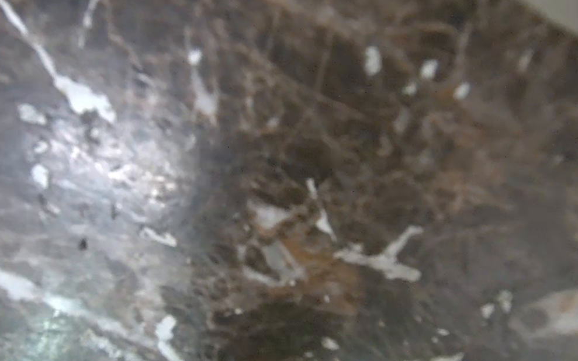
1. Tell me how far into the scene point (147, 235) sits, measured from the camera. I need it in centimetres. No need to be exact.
approx. 7 centimeters
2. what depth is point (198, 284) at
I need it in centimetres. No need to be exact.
approx. 8 centimeters
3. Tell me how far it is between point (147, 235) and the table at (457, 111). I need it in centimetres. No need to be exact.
approx. 6 centimeters
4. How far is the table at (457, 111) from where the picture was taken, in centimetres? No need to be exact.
approx. 6 centimeters
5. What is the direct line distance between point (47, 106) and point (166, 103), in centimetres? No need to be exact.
approx. 2 centimeters
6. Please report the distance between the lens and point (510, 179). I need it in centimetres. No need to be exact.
approx. 7 centimeters
